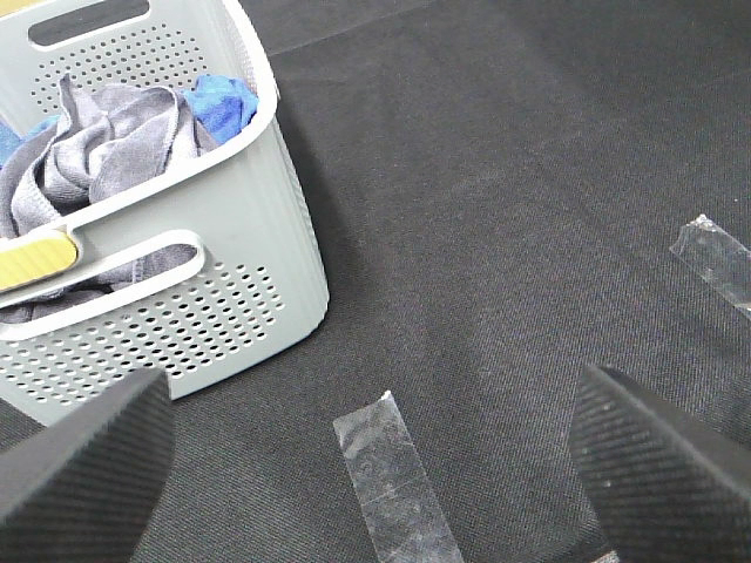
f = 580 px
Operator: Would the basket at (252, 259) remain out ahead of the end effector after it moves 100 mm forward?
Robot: Yes.
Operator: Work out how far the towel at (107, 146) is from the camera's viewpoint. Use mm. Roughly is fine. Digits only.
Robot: 446
